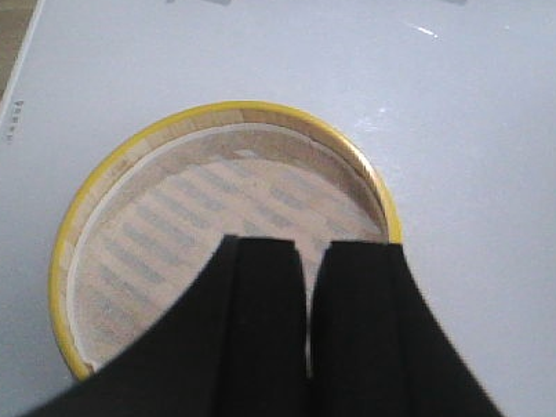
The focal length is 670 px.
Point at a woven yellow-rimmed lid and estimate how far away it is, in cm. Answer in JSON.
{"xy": [244, 167], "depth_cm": 49.2}
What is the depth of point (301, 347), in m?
0.086
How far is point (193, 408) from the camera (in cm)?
7.0
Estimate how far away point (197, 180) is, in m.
0.491
